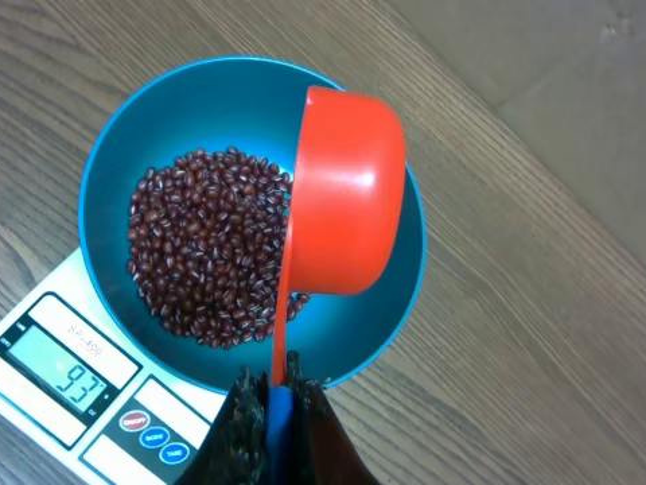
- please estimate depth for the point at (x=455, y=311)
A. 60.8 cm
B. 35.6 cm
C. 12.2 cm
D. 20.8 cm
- B
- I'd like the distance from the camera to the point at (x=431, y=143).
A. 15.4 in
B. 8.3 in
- A
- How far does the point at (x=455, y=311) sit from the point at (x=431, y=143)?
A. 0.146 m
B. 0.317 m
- A
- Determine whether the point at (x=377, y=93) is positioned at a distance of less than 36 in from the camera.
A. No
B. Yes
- B
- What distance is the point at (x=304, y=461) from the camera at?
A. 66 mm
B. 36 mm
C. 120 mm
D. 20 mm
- A
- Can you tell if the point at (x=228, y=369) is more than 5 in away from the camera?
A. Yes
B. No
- A
